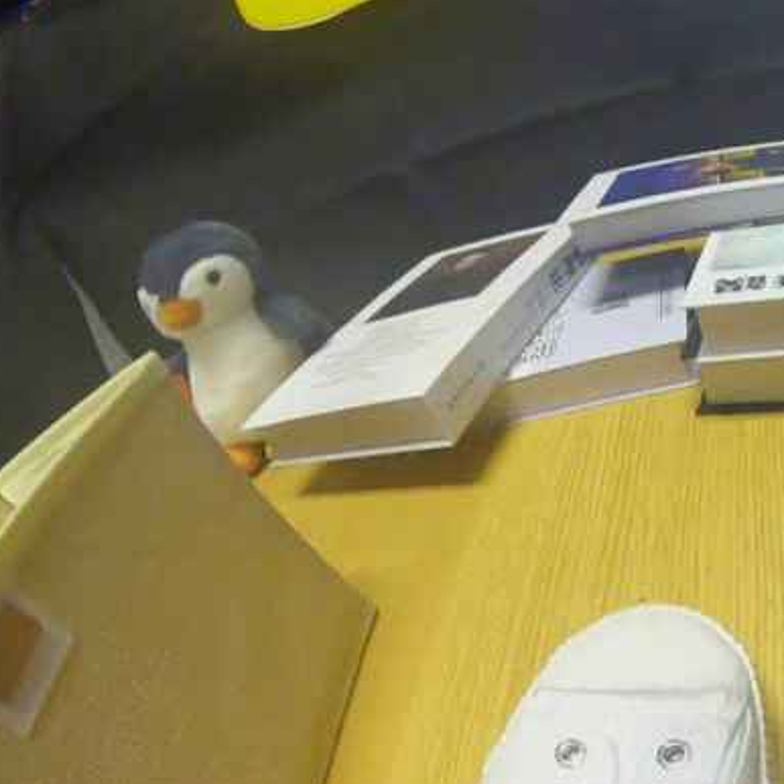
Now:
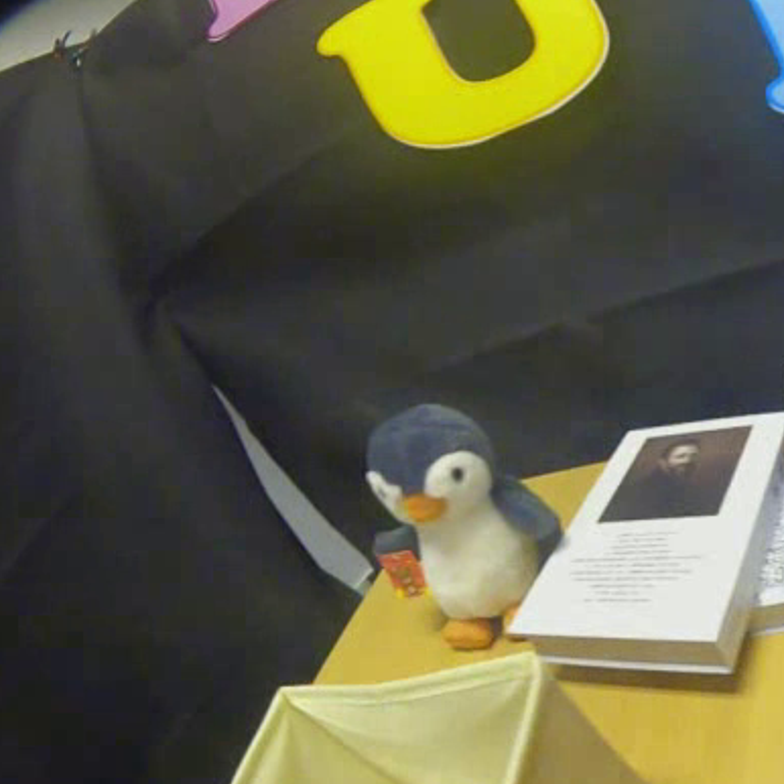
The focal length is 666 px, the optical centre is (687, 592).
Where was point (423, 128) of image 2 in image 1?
[279, 15]
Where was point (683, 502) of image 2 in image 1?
[451, 292]
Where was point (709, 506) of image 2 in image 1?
[474, 290]
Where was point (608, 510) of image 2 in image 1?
[378, 313]
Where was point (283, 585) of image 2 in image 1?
hidden
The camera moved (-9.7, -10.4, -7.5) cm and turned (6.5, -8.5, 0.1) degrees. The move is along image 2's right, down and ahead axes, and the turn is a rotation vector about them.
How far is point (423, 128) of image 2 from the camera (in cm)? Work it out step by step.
Same point in image 1: (279, 15)
Lens distortion: too large to triangulate
Estimated depth ≈ 50.9 cm
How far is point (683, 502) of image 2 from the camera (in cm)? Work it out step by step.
Same point in image 1: (451, 292)
Lens distortion: too large to triangulate
Estimated depth ≈ 51.0 cm
